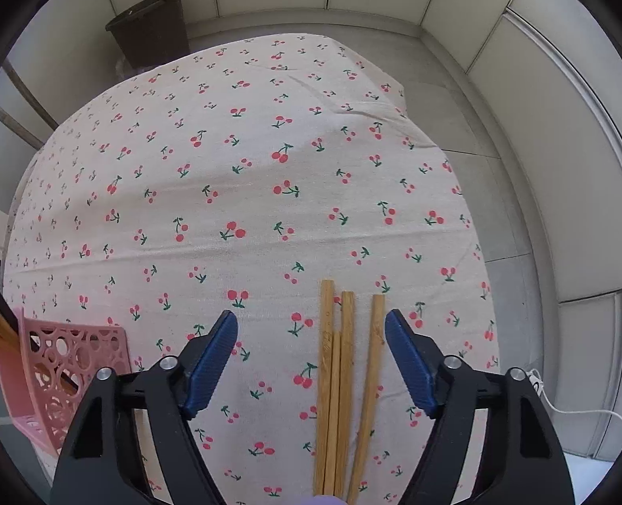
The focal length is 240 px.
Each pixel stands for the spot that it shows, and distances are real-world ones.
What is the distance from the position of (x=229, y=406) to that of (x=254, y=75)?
28.8 cm

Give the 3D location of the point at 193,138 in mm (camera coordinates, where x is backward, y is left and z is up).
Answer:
(-170, 97, 94)

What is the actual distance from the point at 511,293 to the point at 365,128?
0.55 m

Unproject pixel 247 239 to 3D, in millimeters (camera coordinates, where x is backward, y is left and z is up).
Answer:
(-159, 42, 9)

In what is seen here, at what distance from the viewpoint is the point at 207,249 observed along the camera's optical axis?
0.16m

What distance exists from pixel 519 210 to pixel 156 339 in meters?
0.80

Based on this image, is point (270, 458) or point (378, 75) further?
point (378, 75)

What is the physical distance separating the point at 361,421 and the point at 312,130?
0.710 ft

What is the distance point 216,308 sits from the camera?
14.8 cm

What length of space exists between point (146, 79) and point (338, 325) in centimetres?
34.2

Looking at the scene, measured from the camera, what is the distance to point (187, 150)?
167 mm

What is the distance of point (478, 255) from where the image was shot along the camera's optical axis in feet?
0.56

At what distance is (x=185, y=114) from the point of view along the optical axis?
0.583 feet

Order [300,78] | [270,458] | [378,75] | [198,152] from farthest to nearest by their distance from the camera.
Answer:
[378,75], [300,78], [198,152], [270,458]

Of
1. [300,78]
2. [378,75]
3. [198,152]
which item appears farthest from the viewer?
[378,75]

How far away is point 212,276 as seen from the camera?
153 mm

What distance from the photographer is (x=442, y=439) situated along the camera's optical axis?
0.132 feet

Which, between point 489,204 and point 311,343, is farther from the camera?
point 489,204

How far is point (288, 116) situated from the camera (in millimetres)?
179

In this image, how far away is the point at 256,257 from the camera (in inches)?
6.19

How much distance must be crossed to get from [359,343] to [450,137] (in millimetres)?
636

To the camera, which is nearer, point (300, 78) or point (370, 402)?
point (370, 402)

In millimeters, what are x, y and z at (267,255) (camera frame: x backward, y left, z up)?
(-158, 29, -2)
